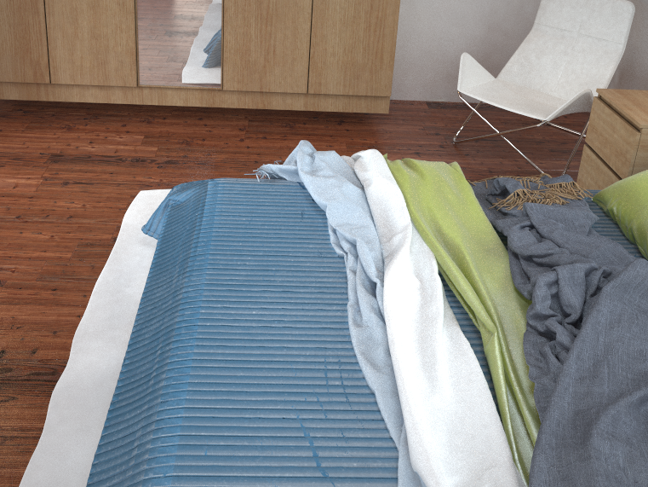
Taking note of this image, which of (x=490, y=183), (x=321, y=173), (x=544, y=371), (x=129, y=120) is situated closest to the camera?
(x=544, y=371)

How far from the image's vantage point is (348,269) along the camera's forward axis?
7.13ft

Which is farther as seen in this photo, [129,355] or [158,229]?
[158,229]

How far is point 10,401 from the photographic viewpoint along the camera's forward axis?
212 centimetres

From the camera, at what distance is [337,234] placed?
236cm

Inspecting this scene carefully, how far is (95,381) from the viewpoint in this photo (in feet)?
7.12

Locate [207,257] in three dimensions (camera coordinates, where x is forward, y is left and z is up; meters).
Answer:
(2.25, 0.35, -0.04)

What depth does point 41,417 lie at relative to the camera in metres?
2.08

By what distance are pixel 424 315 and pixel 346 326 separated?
21cm

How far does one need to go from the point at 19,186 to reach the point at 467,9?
2630 millimetres

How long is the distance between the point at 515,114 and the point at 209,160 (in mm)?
1908

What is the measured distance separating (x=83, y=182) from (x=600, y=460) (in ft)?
8.16

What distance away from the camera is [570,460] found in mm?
1482

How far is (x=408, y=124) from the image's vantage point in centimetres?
413

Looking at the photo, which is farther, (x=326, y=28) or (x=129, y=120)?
(x=129, y=120)

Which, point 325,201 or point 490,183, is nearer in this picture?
point 325,201

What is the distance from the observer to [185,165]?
11.4 feet

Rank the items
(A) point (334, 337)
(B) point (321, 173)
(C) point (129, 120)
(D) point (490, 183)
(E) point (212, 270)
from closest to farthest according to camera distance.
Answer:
(A) point (334, 337), (E) point (212, 270), (B) point (321, 173), (D) point (490, 183), (C) point (129, 120)

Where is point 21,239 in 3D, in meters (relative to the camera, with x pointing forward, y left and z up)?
(2.83, 1.15, 0.02)

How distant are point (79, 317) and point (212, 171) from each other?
1170 millimetres

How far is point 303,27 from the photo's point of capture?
361 cm

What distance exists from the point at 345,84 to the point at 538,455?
2.59 m

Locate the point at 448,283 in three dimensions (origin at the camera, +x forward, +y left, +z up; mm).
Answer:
(2133, -347, -107)
